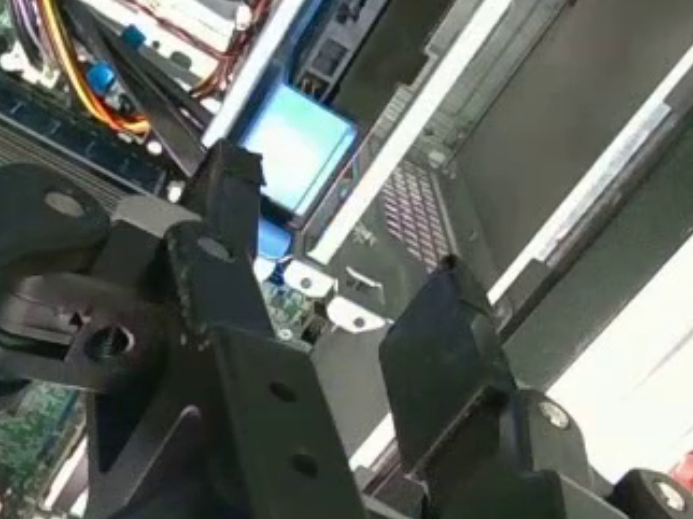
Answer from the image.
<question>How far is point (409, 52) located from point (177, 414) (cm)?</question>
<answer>Roughly 12.8 centimetres</answer>
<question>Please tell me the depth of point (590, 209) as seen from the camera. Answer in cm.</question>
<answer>Roughly 20.4 centimetres</answer>
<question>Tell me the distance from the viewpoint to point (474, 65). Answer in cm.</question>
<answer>Roughly 35.7 centimetres</answer>
